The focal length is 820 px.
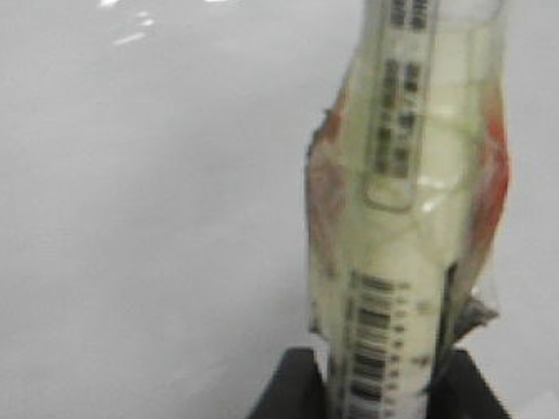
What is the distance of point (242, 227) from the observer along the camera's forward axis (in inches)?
7.40

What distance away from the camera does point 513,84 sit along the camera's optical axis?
0.197 meters

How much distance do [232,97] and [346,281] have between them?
0.292ft

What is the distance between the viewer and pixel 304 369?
0.348ft

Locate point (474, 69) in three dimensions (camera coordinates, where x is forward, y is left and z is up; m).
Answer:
(0.088, -0.021, 0.015)

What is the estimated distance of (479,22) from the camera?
0.087 m

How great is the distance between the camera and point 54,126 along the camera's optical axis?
0.565 ft

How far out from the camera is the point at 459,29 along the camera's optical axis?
86 millimetres

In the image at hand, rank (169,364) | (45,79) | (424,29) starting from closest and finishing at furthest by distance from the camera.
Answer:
(424,29) → (45,79) → (169,364)

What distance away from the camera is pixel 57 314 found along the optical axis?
182mm

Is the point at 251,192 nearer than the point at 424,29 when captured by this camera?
No

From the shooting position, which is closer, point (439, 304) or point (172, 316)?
point (439, 304)

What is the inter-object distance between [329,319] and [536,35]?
0.122 metres

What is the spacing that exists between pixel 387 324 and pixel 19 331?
0.106m

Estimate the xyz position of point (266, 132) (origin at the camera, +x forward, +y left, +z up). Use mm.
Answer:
(184, 3, 17)

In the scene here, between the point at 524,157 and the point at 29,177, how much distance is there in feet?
0.381

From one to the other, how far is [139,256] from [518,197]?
9.4 centimetres

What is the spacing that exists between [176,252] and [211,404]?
38 millimetres

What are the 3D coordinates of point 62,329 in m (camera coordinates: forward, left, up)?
(0.183, 0.045, -0.025)

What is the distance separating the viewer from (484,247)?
110 millimetres

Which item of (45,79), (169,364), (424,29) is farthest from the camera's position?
(169,364)

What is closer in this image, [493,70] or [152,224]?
[493,70]

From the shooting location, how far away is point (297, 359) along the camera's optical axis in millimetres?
110
